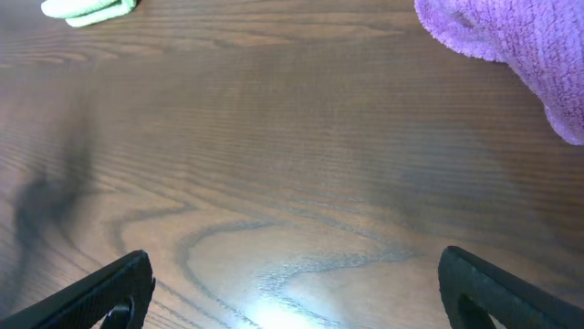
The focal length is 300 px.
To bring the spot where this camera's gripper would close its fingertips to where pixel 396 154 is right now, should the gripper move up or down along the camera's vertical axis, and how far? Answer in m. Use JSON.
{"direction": "up", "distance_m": 0.041}

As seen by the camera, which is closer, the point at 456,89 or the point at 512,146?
the point at 512,146

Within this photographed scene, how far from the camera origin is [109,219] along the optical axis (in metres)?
0.312

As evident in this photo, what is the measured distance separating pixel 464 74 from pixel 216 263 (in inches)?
9.70

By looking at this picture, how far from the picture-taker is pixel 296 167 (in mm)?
249

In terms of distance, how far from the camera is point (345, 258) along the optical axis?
21.2 centimetres

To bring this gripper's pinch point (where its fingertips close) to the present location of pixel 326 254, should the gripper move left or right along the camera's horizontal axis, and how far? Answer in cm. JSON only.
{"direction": "right", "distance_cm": 2.7}

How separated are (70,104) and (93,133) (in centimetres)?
8.5

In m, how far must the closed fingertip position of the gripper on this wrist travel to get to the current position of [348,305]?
0.130

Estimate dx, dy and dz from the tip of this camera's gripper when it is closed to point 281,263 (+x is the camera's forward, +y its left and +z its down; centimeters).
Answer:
(13.3, 0.6, 4.2)

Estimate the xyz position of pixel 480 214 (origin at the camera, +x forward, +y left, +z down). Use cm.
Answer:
(18.9, -12.3, 3.3)

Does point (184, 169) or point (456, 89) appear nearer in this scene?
point (456, 89)

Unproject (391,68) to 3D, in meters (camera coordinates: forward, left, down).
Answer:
(0.245, -0.084, -0.078)

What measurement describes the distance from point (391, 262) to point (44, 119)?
0.499 m

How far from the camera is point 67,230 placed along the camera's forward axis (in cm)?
33.2

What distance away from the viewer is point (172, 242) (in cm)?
27.3

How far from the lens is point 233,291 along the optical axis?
23.5 centimetres

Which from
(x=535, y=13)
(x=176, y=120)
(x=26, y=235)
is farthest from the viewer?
(x=26, y=235)

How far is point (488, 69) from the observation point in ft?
0.706

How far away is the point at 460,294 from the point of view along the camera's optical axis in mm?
84

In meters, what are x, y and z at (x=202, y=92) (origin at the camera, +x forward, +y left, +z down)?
(0.320, 0.094, -0.076)

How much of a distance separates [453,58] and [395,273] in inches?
6.62

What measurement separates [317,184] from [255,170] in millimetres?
60

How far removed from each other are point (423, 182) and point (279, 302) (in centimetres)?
13.6

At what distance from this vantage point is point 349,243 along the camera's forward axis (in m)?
0.214

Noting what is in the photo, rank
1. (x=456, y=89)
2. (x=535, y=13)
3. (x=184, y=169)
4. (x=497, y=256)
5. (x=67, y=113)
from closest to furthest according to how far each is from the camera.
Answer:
(x=535, y=13) → (x=497, y=256) → (x=456, y=89) → (x=184, y=169) → (x=67, y=113)
